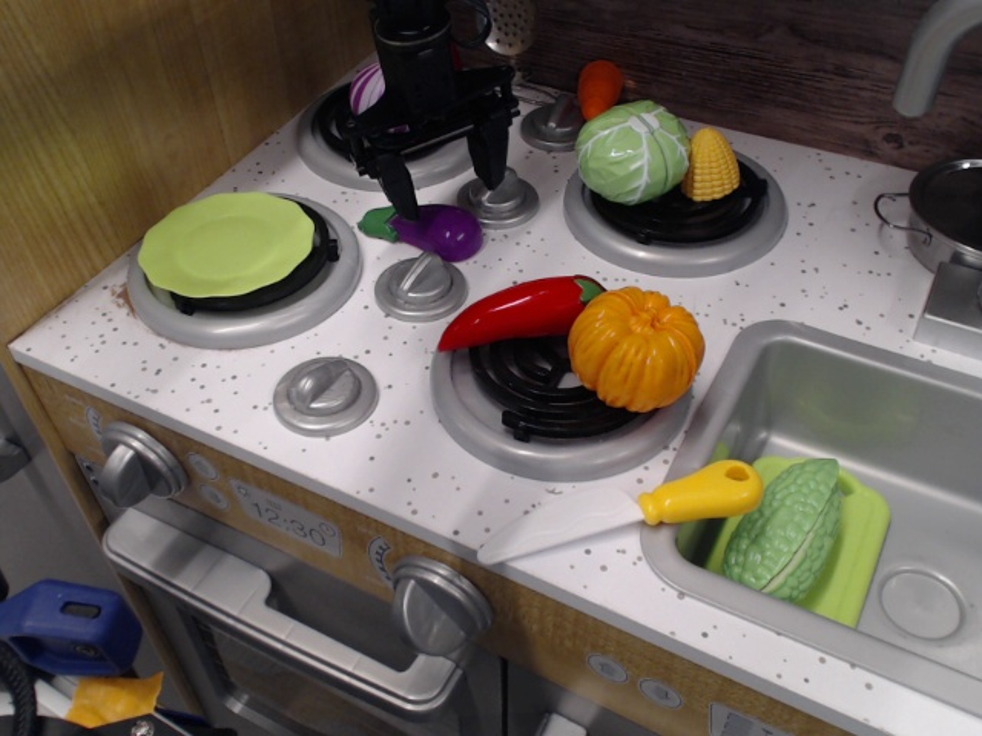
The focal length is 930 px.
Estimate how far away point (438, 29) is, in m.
0.474
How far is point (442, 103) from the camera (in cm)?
50.7
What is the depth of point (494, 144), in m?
0.537
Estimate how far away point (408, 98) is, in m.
0.497
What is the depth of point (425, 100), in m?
0.501
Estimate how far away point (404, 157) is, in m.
0.519
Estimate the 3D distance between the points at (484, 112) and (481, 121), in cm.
0.6
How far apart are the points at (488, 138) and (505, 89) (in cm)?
2.9
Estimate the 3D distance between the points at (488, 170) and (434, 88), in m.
0.071
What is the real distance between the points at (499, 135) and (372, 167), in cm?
7.5
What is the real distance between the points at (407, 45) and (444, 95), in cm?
4.2
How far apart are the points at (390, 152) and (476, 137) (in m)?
0.064
